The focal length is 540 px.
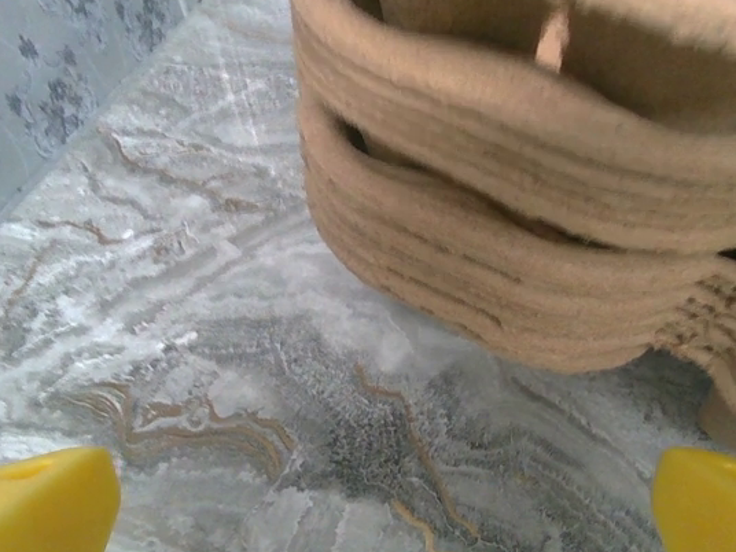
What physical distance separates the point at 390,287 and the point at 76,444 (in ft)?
0.38

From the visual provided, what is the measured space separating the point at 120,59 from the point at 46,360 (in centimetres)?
27.6

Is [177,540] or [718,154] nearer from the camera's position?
[718,154]

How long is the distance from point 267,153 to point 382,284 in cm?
14.3

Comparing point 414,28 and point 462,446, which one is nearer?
point 414,28

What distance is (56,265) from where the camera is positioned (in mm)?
217

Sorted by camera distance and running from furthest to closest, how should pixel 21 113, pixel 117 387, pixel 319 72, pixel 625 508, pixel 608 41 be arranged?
pixel 21 113 > pixel 117 387 > pixel 625 508 > pixel 319 72 > pixel 608 41

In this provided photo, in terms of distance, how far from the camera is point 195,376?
0.18m

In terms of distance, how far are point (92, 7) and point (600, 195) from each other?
15.15 inches

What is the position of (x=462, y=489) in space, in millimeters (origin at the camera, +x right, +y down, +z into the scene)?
(27, 60, 152)

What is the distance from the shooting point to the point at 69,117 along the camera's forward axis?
1.149 feet

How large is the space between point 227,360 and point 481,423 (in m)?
0.09

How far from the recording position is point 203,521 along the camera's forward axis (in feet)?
0.50

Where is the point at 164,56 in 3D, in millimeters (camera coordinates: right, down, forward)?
(-120, -129, 316)

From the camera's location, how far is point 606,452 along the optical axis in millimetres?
155

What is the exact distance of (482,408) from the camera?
166 millimetres

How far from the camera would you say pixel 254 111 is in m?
0.27

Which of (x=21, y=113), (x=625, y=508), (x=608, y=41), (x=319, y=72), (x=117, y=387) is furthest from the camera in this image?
(x=21, y=113)

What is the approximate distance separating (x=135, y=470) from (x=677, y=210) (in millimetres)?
158

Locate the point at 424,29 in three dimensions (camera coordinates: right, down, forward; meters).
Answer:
(0.008, -0.037, 0.079)

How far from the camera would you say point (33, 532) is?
0.242 feet

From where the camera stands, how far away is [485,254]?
0.10 m
